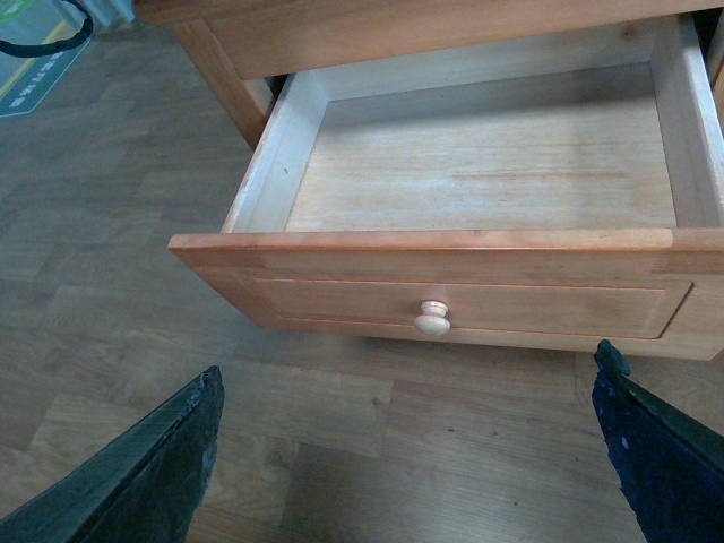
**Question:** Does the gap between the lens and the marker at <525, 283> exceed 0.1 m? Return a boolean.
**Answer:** Not in frame.

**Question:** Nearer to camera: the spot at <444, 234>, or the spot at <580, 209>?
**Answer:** The spot at <444, 234>.

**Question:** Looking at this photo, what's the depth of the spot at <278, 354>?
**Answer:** 0.745 m.

